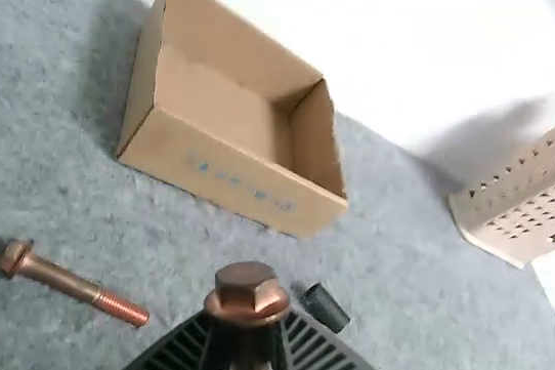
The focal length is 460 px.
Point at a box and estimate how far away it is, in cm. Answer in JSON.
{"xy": [228, 122], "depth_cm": 37.3}
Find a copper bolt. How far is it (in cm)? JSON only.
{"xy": [16, 260], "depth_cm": 20.3}
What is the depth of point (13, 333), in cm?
20.0
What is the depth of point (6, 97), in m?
0.257
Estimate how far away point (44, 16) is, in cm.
30.7
